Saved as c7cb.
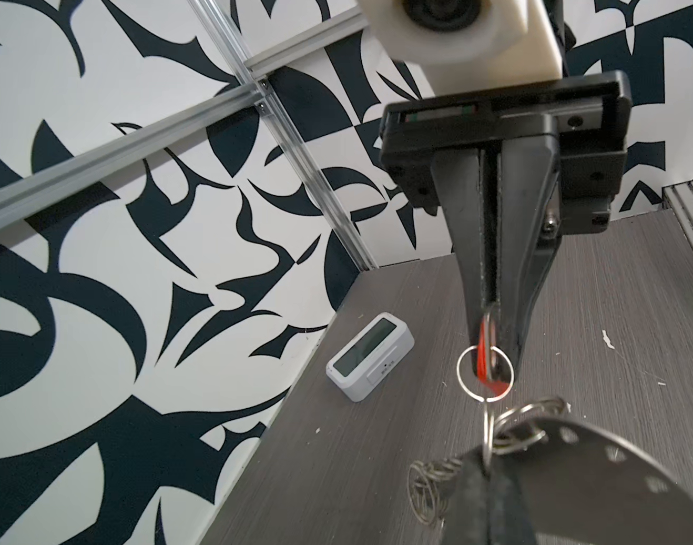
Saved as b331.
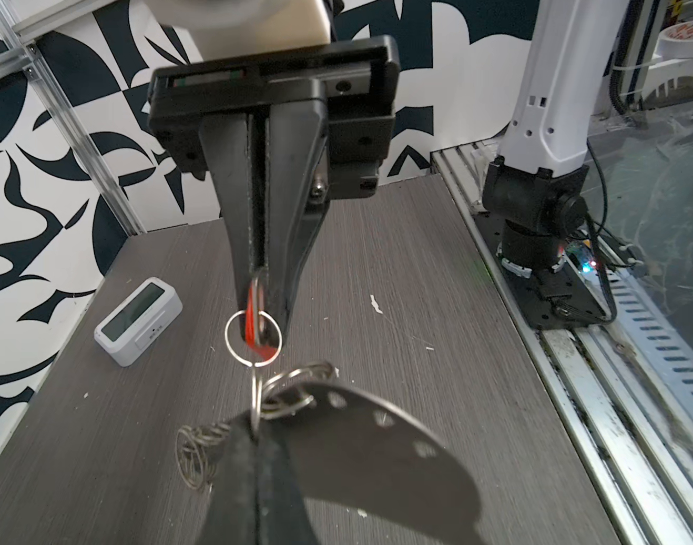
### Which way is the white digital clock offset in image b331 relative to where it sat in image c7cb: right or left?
left

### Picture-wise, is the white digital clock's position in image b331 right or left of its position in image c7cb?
left

